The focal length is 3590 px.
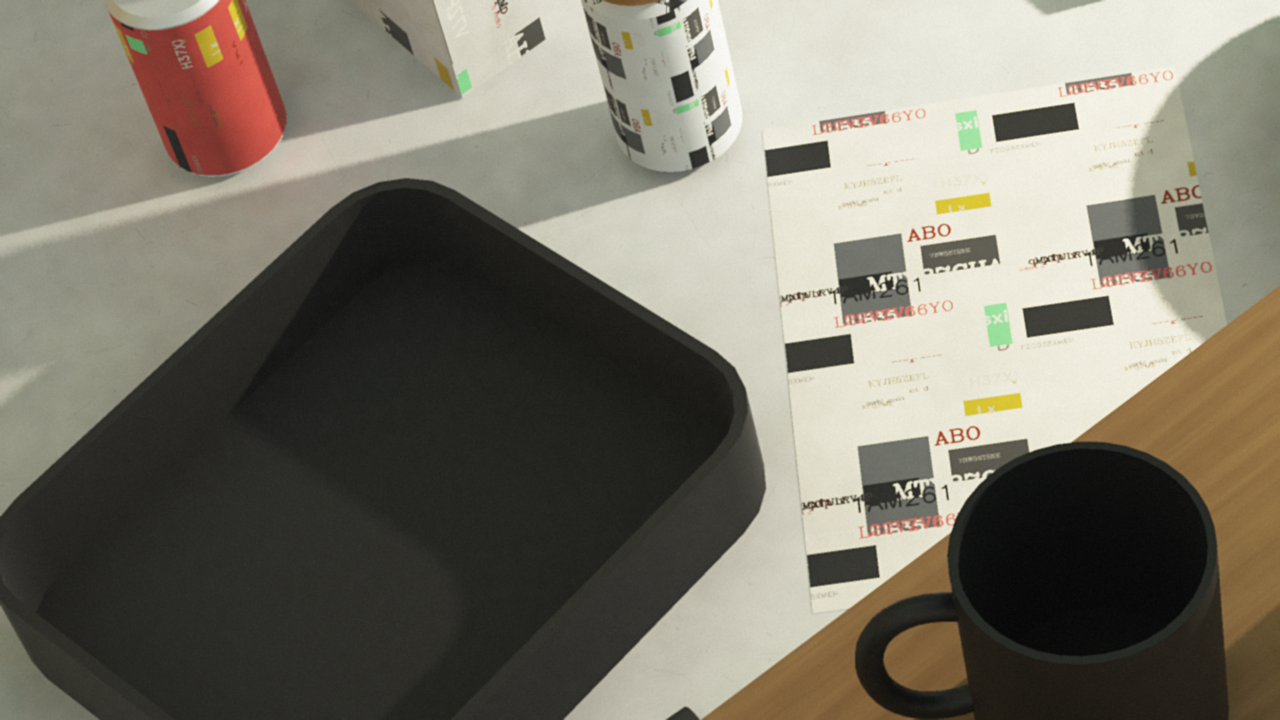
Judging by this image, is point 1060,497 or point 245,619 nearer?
point 1060,497

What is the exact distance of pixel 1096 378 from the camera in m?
1.696

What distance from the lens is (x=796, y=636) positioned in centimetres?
163.7

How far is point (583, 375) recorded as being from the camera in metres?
1.745

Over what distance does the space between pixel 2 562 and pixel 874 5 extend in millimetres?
539

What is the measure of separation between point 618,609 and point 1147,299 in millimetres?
306

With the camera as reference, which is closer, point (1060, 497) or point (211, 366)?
point (1060, 497)

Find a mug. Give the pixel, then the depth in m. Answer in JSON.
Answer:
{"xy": [1072, 590], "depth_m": 1.269}

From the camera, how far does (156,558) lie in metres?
1.721

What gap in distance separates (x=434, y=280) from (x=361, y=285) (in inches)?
1.45

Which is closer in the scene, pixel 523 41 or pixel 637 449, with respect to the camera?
pixel 637 449

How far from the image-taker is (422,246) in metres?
1.796

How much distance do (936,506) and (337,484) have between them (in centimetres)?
29.0

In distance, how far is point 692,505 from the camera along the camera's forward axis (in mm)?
1627

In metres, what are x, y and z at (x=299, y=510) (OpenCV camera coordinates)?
(-0.164, 0.072, 1.724)

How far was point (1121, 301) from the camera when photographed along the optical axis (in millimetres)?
1721

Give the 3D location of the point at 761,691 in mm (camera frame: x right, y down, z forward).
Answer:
(44, 119, 1286)

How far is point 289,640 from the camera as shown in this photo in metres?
1.679
